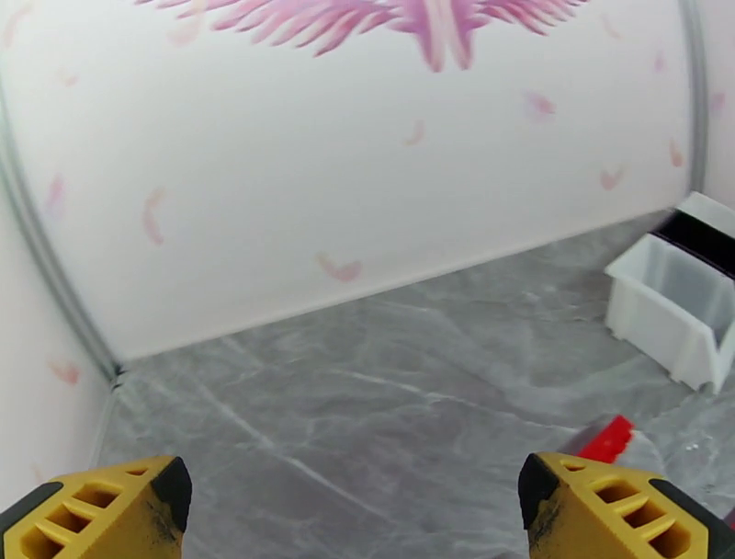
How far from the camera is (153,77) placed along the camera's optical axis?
352 millimetres

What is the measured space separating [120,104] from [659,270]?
2.326 ft

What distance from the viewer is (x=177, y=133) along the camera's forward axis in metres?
0.396

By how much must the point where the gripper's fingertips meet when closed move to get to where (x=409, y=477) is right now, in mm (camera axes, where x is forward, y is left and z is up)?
(204, -42, -108)

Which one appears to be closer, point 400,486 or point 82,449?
point 400,486

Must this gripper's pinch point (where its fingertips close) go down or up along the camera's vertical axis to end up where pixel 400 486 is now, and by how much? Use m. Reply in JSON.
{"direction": "down", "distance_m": 0.114}

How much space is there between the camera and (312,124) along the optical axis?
42.4 cm

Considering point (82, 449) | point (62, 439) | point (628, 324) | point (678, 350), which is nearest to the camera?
point (678, 350)

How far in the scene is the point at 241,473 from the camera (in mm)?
326

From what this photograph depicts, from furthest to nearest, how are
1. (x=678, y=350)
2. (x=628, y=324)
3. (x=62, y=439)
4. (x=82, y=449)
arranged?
(x=82, y=449), (x=62, y=439), (x=628, y=324), (x=678, y=350)

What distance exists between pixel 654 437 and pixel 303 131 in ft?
1.638

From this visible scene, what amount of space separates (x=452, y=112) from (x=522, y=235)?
0.731ft

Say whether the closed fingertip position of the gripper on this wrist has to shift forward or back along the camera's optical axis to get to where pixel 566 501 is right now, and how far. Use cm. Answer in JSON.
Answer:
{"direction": "back", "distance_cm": 2.5}

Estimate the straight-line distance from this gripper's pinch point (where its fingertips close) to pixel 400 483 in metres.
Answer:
0.233

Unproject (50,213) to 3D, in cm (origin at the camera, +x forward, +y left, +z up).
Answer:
(39.7, 43.2, 11.0)

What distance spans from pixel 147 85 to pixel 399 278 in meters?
0.433

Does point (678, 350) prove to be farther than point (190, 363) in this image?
No

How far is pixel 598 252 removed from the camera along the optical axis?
48.4cm

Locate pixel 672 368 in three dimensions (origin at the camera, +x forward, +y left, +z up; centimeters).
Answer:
(28.8, -33.3, -8.0)

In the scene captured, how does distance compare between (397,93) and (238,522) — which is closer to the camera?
(238,522)

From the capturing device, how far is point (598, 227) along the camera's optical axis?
0.535 m

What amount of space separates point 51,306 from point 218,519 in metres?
0.397

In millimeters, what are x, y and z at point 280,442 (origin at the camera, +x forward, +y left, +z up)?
(350, 74, -147)

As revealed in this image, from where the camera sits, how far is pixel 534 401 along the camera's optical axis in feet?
1.066

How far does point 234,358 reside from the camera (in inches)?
18.42

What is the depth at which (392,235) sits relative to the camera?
1.694 feet

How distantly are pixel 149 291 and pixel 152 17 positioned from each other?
37.8cm
